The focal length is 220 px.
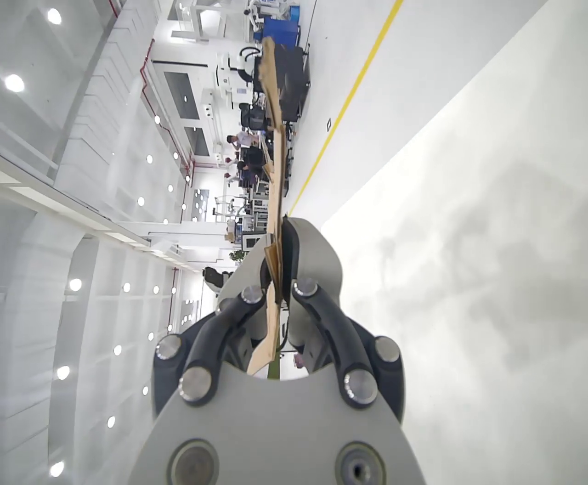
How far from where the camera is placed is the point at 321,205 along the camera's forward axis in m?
2.754

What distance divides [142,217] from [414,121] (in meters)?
6.668

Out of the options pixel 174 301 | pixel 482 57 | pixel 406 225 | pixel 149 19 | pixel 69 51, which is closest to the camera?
pixel 406 225

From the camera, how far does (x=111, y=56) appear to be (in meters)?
4.275

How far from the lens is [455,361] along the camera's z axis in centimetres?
27.6

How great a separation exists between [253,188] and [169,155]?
4.429 metres

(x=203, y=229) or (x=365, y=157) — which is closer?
(x=365, y=157)

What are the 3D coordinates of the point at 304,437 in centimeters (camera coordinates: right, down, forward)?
(0.5, 4.9, 4.9)

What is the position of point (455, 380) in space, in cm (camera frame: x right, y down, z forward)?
(23.4, 20.4, 27.2)

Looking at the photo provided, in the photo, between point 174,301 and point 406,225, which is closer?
point 406,225

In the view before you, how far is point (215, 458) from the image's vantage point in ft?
0.149

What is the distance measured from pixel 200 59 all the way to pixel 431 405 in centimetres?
824.1

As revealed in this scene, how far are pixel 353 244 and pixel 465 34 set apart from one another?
3.773 feet

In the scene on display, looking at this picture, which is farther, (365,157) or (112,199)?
(112,199)

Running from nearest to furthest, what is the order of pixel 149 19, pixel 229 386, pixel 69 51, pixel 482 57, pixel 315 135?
pixel 229 386 < pixel 482 57 < pixel 315 135 < pixel 69 51 < pixel 149 19

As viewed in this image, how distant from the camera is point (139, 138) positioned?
5.683 m

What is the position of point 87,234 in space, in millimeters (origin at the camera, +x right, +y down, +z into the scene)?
(-4261, 62, 4515)

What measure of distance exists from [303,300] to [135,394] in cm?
768.2

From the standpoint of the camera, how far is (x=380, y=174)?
18.57 inches

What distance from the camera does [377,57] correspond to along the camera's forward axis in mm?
1574

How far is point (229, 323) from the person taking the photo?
2.99 inches

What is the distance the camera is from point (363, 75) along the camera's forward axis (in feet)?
5.885

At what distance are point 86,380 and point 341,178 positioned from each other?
230.67 inches
